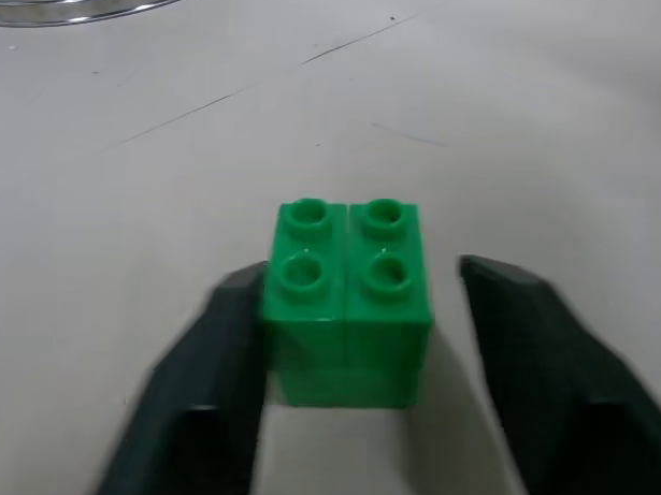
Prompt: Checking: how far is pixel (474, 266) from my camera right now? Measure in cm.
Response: 9.7 cm

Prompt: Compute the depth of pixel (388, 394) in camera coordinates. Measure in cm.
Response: 9.2 cm

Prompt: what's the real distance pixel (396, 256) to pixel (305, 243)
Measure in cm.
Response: 1.9 cm

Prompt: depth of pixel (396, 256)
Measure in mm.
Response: 81 mm

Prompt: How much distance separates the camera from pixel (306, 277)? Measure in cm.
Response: 8.4 cm

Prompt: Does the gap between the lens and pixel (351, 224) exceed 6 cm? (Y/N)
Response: Y

